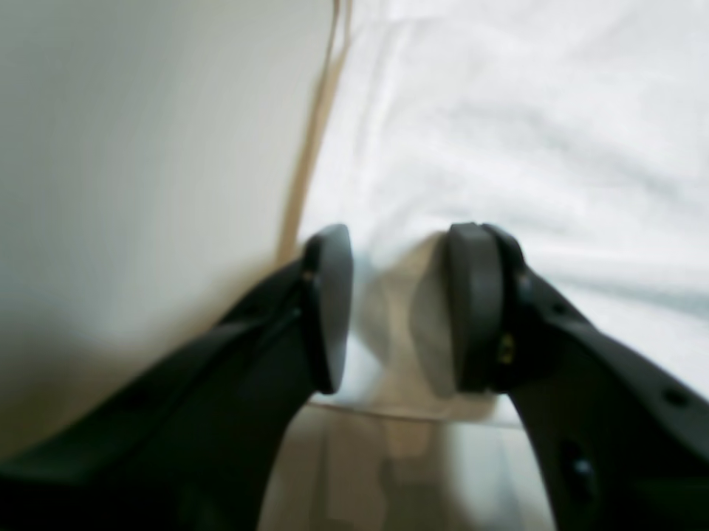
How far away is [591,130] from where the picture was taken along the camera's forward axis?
0.418ft

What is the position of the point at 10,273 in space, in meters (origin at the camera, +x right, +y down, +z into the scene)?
(-0.132, 0.003, 0.173)

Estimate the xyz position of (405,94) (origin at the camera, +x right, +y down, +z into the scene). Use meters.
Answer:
(0.019, -0.062, 0.145)

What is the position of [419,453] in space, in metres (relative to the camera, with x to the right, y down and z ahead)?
(0.023, 0.066, 0.137)

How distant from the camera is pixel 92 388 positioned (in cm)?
16.4

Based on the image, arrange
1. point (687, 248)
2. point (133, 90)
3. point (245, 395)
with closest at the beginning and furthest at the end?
1. point (245, 395)
2. point (687, 248)
3. point (133, 90)

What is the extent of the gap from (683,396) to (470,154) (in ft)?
0.340

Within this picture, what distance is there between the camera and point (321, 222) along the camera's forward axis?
146 mm

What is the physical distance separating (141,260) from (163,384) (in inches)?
4.47

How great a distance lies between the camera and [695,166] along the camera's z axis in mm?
121

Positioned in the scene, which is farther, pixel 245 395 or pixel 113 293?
pixel 113 293

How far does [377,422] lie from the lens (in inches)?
5.62

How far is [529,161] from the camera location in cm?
13.4

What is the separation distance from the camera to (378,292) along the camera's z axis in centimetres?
13.0

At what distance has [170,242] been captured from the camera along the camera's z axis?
0.535ft

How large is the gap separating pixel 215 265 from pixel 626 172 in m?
0.151

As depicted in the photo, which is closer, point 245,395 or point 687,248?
point 245,395

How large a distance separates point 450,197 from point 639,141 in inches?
2.66

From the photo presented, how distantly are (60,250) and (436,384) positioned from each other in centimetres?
15.2

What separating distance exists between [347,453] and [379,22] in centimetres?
15.8

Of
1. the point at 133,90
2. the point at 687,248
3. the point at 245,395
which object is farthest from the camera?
the point at 133,90

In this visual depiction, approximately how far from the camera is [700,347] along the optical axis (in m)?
0.121
